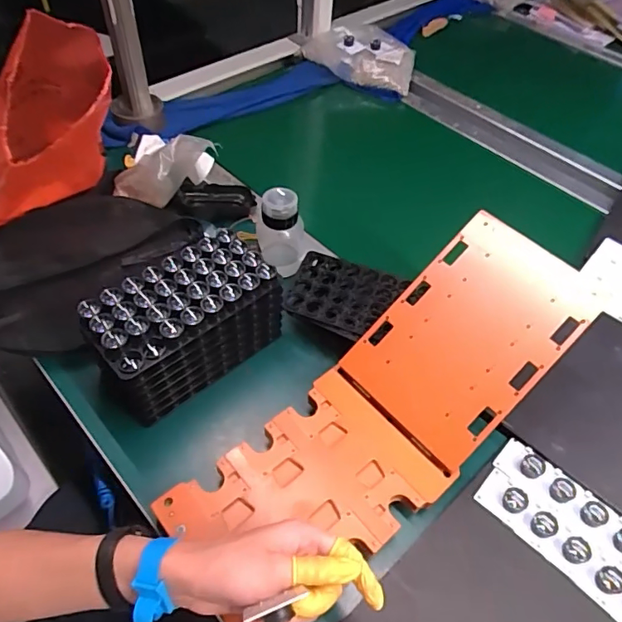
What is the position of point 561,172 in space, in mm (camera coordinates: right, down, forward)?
(446, -247, 886)

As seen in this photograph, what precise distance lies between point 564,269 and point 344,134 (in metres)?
0.617

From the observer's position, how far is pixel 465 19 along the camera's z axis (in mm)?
1232

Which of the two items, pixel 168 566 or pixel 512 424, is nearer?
pixel 168 566

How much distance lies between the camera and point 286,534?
38.0 cm

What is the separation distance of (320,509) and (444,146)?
29.67 inches

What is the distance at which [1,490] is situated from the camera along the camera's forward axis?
613mm

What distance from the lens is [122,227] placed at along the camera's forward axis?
2.225 feet

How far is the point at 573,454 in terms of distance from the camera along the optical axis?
525mm

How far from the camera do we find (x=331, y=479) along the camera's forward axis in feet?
1.588

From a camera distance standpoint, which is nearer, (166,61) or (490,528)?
(490,528)

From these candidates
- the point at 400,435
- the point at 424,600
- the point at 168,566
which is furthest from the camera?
the point at 400,435

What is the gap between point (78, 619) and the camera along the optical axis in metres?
0.524

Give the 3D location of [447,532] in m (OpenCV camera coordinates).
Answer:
(0.133, 0.216, 0.487)

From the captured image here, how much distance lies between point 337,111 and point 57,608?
0.910 meters

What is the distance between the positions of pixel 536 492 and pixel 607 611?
0.362ft

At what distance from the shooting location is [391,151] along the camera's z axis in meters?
0.996

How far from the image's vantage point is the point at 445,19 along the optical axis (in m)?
1.199

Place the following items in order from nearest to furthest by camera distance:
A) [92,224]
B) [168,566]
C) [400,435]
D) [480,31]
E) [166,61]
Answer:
[168,566]
[400,435]
[92,224]
[480,31]
[166,61]

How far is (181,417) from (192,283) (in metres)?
0.152

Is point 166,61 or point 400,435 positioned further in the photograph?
point 166,61

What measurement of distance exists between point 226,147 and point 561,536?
2.637 feet

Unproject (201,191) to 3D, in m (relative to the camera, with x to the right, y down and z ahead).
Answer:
(-0.164, -0.179, 0.744)
